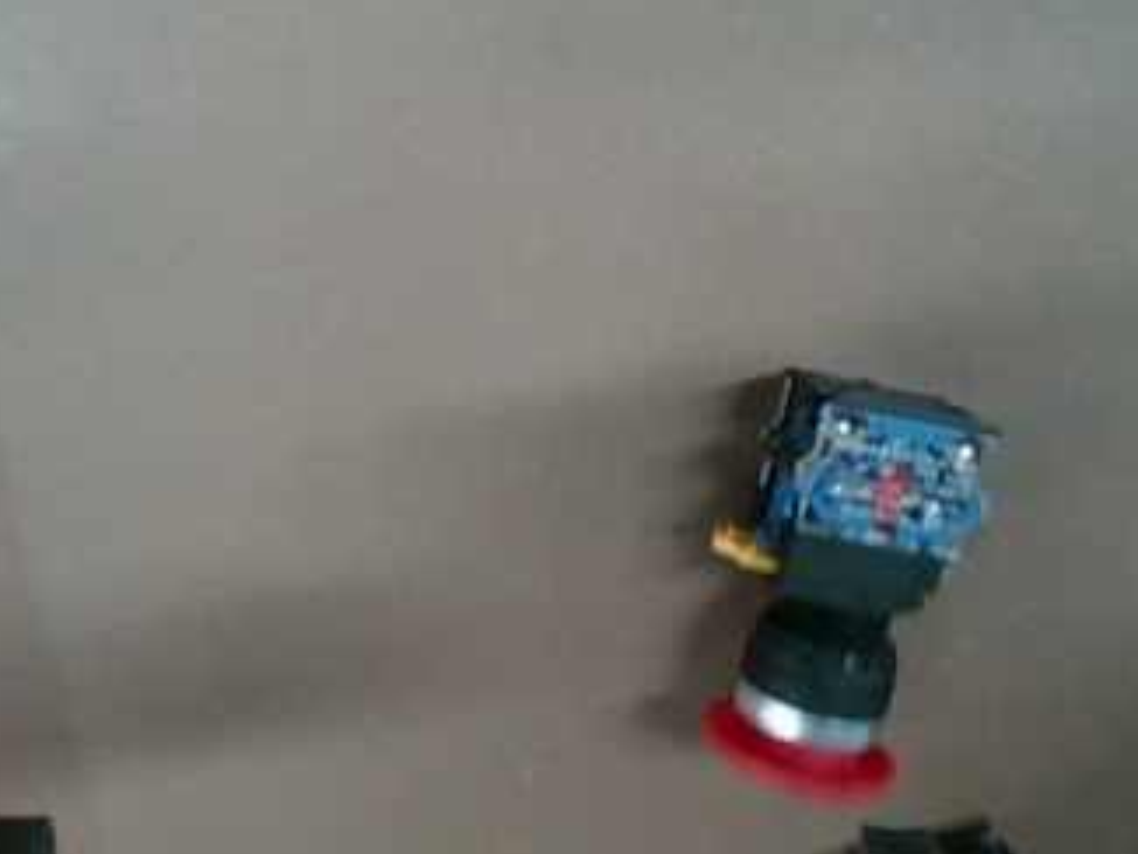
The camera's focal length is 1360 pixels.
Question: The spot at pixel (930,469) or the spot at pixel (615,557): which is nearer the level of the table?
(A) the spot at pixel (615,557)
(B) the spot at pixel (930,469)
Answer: (A) the spot at pixel (615,557)

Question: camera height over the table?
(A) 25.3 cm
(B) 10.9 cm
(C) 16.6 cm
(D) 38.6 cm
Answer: (A) 25.3 cm

